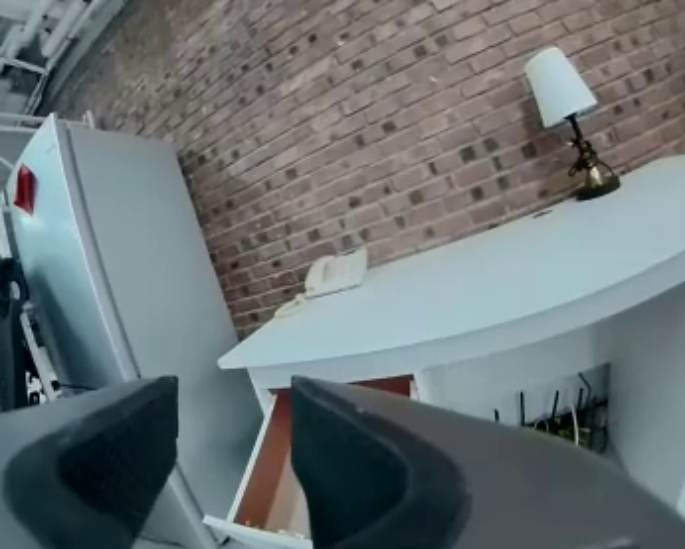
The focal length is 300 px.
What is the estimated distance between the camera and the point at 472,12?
0.757 m

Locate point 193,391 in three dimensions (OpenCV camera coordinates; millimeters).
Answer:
(-446, 388, 844)

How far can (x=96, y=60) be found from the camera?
3.428 ft

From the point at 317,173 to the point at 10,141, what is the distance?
1412mm

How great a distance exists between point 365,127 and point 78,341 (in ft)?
3.679

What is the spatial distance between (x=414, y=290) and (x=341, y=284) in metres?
0.243

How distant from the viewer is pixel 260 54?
909 mm

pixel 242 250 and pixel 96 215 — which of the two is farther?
pixel 242 250

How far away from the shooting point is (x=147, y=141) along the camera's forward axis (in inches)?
34.27

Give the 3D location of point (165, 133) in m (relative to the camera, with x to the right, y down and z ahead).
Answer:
(-0.757, -0.632, 1.069)

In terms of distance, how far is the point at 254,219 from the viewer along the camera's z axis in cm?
107.6

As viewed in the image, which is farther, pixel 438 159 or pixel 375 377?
pixel 438 159

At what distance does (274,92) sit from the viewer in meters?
0.940

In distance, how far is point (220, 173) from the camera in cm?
106.1

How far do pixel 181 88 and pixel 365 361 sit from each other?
4.178ft

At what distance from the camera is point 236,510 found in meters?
0.419

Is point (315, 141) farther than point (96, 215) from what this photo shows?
Yes

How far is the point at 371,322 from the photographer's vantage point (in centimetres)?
53.6

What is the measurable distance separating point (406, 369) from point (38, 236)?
1059 mm

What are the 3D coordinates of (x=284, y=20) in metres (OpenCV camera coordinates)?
(-0.144, -0.916, 0.859)

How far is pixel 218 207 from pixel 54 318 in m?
0.744
